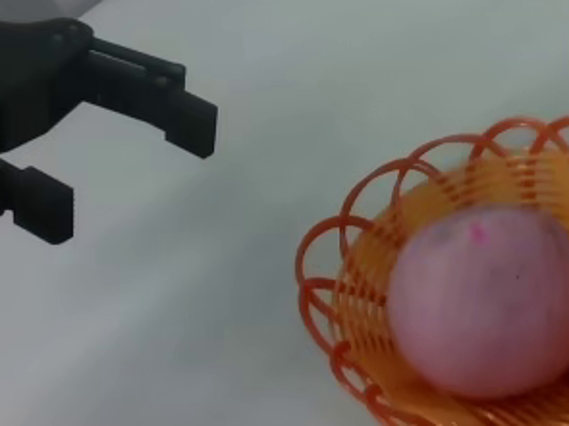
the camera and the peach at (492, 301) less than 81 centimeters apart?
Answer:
yes
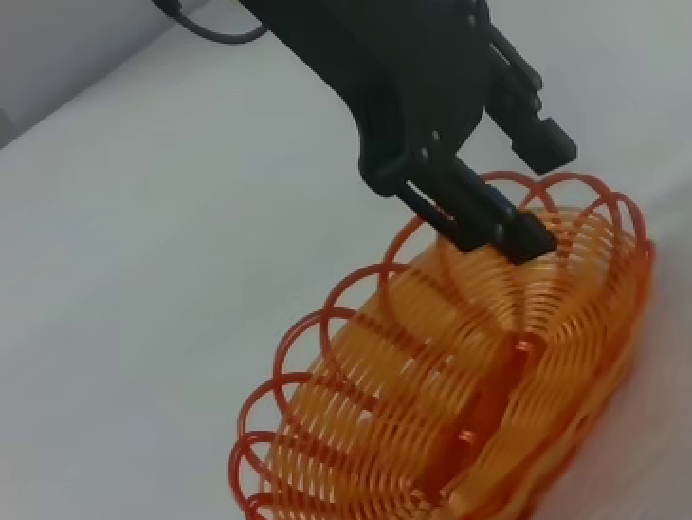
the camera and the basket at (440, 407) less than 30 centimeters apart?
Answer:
no
